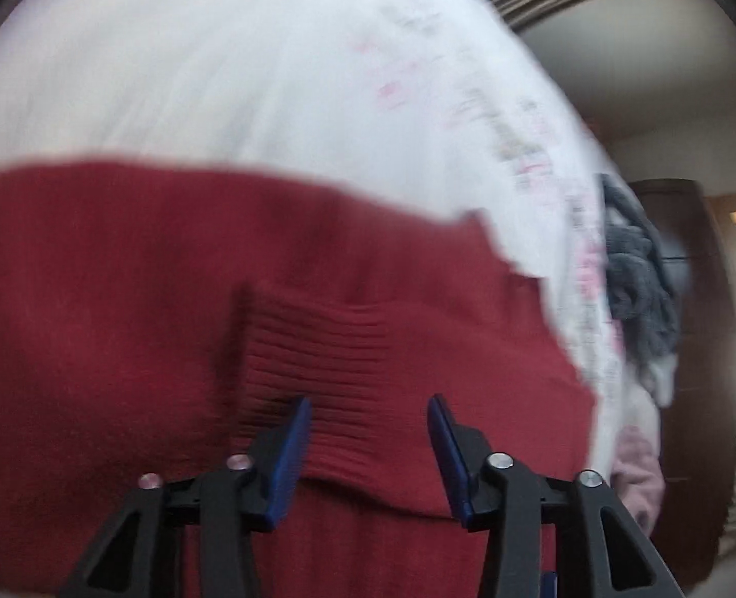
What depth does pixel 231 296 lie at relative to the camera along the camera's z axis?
111 millimetres

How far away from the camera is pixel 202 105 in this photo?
116 mm

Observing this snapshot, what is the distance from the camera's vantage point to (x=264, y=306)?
115 mm

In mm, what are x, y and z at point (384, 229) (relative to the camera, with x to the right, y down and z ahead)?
(9, -38, 169)

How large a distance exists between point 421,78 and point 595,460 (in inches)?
22.74

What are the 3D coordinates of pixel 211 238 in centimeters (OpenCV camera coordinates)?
(-6.1, -2.4, 11.1)

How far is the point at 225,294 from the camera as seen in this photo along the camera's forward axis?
11.0 centimetres

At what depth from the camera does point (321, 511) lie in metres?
0.11

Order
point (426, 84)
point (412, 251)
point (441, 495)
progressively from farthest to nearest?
point (426, 84)
point (412, 251)
point (441, 495)

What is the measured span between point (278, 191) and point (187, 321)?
7.2cm

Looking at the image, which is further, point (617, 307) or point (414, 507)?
point (617, 307)

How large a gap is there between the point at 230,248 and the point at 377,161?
11.7cm

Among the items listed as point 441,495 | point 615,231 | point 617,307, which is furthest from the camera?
point 615,231

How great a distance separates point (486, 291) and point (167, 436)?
0.709ft

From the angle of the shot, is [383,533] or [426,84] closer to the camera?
[383,533]

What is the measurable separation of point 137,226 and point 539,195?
1.441ft

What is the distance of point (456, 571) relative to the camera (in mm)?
141

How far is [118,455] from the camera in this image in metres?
0.07

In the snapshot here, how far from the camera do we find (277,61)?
0.499 ft

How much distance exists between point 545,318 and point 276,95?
1.014 feet

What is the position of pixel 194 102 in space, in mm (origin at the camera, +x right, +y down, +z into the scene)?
(-84, -98, 113)

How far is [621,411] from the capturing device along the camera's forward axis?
520 millimetres

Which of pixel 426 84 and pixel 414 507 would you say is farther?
pixel 426 84
